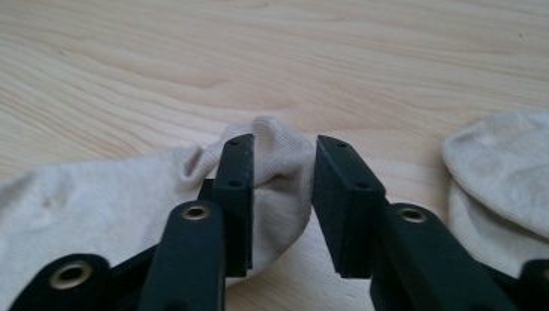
The actual distance between the surface at (11, 57) and the surface at (247, 200) is close to 27.2 cm.
Of the surface at (11, 57) and the surface at (184, 96), the one farther from the camera is the surface at (11, 57).
In this image, the depth of the surface at (399, 226) is roughly 6.7 cm.
Of the surface at (66, 158) and the surface at (235, 301), the one in front from the camera's view is the surface at (235, 301).
The surface at (379, 66) appears at a camera distance of 22.0 cm.
Measured from the camera, the surface at (247, 200) is 7.4 cm away.
The distance separating the surface at (66, 158) and the surface at (379, 66) is roughly 20.2 cm.
The 3D distance between the surface at (399, 226) and the surface at (235, 301) comes to 9.2 cm.
